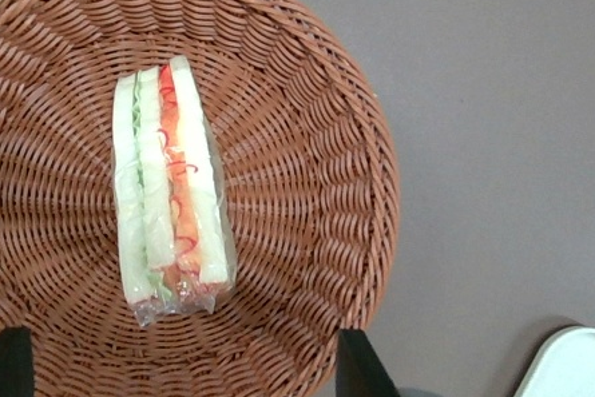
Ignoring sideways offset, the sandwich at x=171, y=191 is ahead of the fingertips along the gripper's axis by 9.9 centimetres.
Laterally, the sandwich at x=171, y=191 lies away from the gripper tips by 1.4 centimetres to the left.
